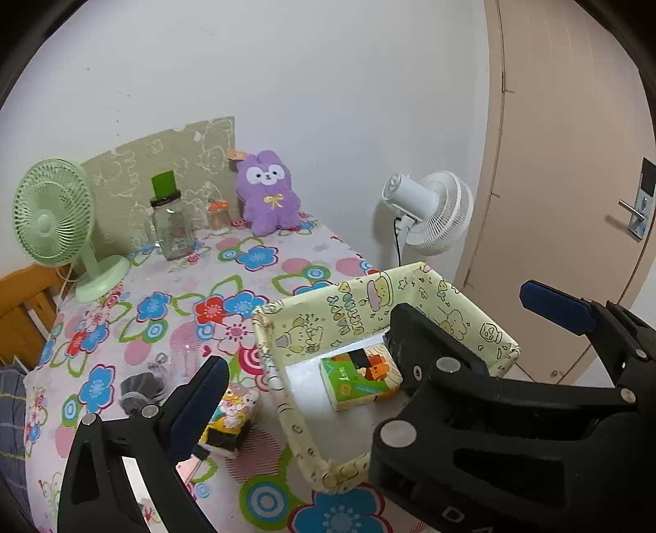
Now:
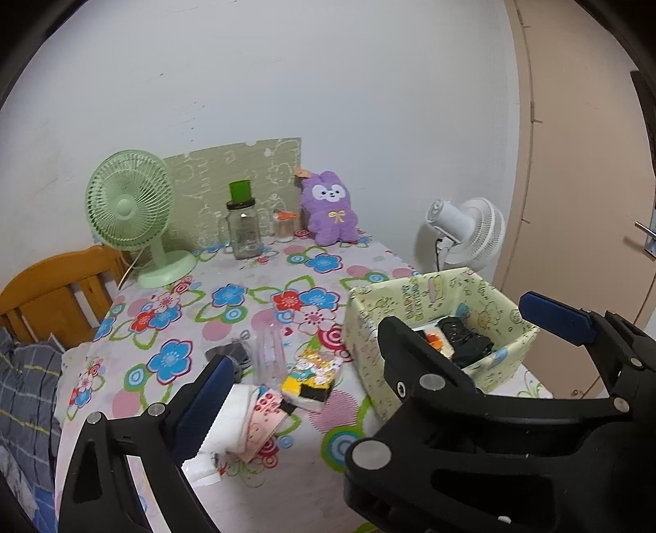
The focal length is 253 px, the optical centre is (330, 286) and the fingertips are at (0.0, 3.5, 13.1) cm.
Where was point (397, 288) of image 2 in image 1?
[319, 302]
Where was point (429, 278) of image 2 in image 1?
[367, 282]
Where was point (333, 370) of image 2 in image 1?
[246, 408]
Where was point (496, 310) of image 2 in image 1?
[461, 322]
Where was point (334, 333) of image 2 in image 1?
[256, 353]
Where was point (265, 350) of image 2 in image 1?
[176, 379]
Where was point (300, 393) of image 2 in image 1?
[207, 440]
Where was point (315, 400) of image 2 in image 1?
[223, 449]
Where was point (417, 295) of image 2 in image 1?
[353, 306]
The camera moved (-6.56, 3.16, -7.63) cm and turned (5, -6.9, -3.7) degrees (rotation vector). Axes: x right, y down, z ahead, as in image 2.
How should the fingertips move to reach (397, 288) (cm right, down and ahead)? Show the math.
Same point in image 1: (319, 302)
Lens distortion: small
With the camera's turn undone = (319, 302) rotated by (-5, 6.9, 3.7) degrees = (348, 325)
Disparity in x = 348 - 397 = -49 px
Pixels from centre = 348 - 330 = 18 px
Depth = (focal length × move right - pixels from centre × move ahead) / disparity = (253 × (-6.56) - 18 × (-7.63)) / (-49) = (-1659.68 - (-137.34)) / (-49) = -1522.34 / (-49) = 31.1 cm
Right of the camera = (x - centre x) × depth / focal length = (397 - 330) × 31.1 / 253 = 8.2 cm
Down from the camera = (y - centre y) × depth / focal length = (288 - 286) × 31.1 / 253 = 0.2 cm
From the fingertips = (right, down, depth) - fingertips = (8.2, 0.2, 31.1) - (0.0, 3.5, 13.1) = (8.2, -3.3, 18.0) cm
Between the fingers? no
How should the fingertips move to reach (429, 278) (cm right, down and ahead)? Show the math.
Same point in image 1: (367, 282)
Lens distortion: too large to triangulate
Depth ≈ 31.9 cm
Right of the camera ≈ 13.1 cm
Down from the camera ≈ -1.2 cm
From the fingertips = (right, down, depth) - fingertips = (13.1, -1.2, 31.9) - (0.0, 3.5, 13.1) = (13.1, -4.7, 18.8) cm
Between the fingers? no
